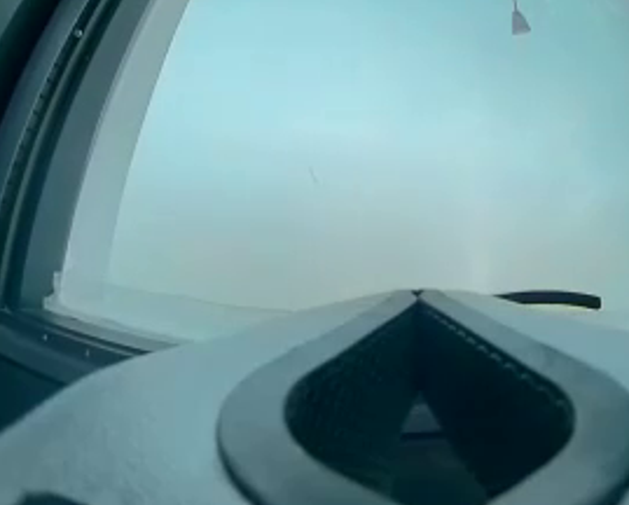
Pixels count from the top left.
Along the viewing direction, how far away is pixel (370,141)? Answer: 0.333 m or so.
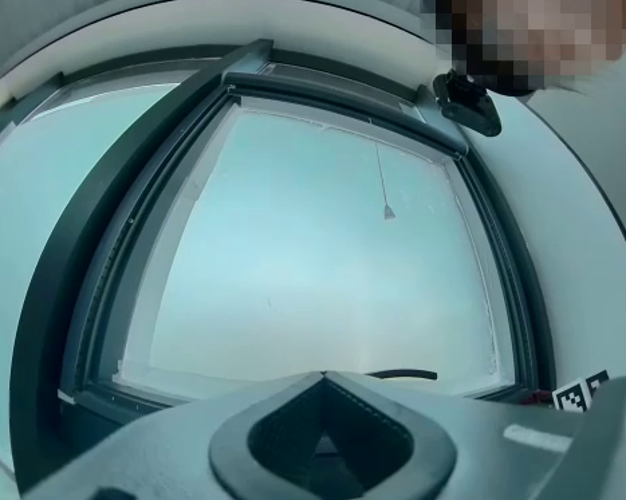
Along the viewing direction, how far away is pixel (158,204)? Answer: 0.309 m or so.
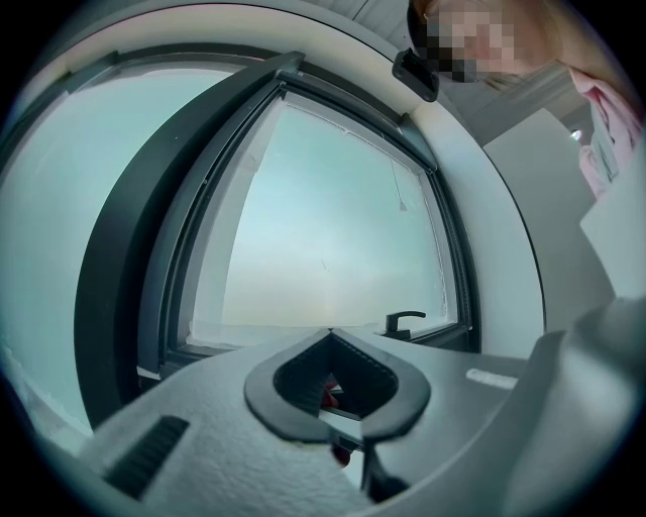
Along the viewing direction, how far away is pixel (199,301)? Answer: 0.196 m or so.
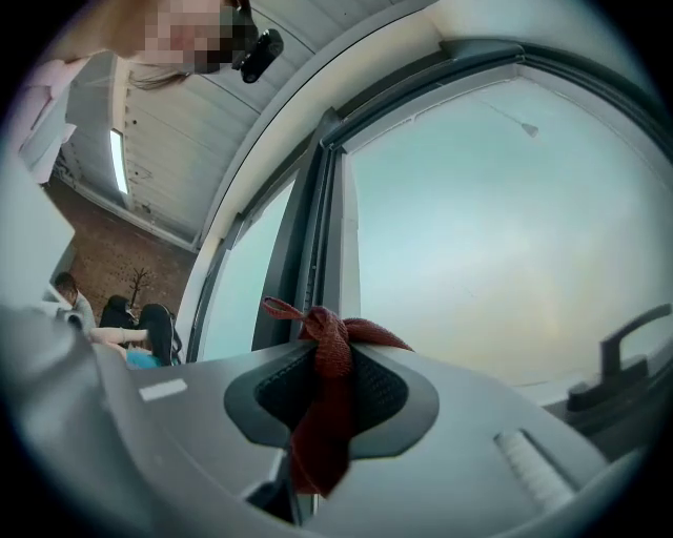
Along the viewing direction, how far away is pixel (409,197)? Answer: 0.299 m or so.
